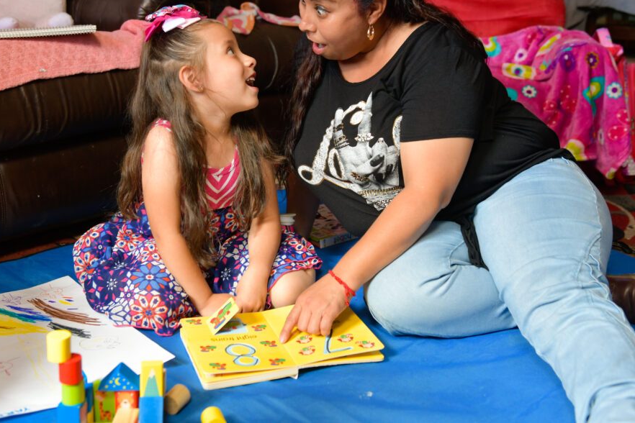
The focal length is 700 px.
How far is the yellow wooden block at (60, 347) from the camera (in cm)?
77.8
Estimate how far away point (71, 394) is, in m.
0.82
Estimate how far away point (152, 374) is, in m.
0.88
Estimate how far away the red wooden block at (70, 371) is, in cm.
80.0
